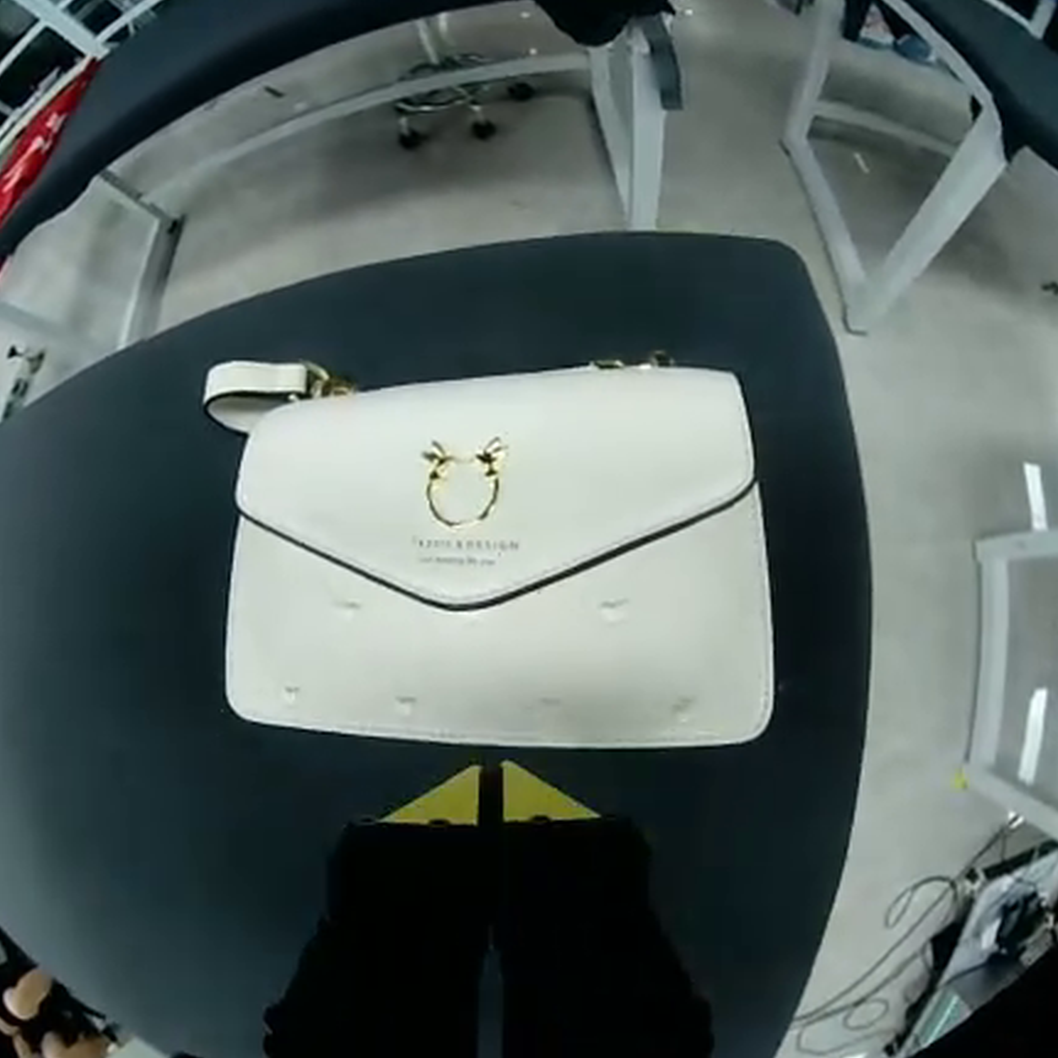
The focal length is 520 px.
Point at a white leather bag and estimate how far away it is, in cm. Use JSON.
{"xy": [499, 578], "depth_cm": 15.7}
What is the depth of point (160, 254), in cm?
123.8
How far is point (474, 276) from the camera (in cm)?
23.6
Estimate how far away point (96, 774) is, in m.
0.285
